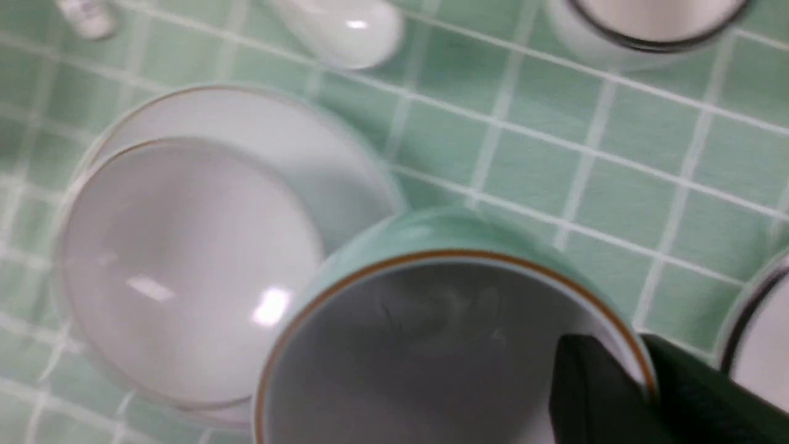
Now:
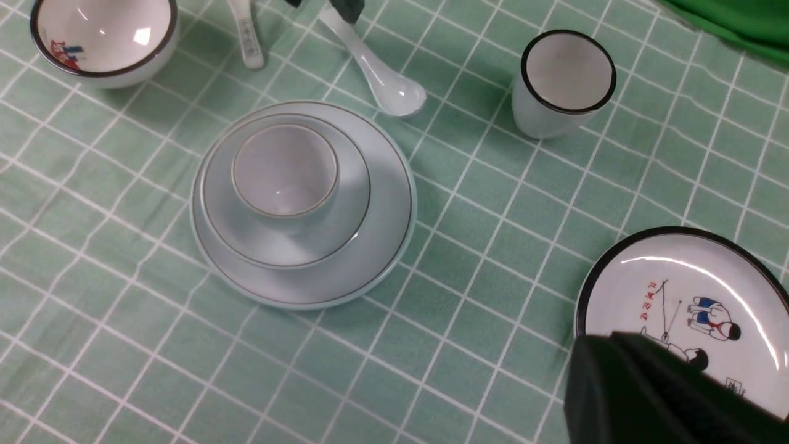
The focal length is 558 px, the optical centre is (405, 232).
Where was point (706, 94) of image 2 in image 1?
out of view
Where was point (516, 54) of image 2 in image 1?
out of view
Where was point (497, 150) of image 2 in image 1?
[540, 99]
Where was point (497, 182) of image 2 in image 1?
[548, 161]
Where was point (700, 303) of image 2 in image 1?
out of view
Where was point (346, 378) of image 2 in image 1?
out of view
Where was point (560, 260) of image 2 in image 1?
[676, 286]
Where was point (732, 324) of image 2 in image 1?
out of view
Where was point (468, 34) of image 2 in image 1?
out of view
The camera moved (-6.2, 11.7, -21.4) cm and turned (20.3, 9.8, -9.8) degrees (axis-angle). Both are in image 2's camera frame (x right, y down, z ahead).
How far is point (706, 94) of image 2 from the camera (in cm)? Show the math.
Match in image 1: out of view, so can't triangulate
Depth ≈ 53.9 cm
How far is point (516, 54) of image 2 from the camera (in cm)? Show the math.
Match in image 1: out of view, so can't triangulate
Depth ≈ 53.4 cm
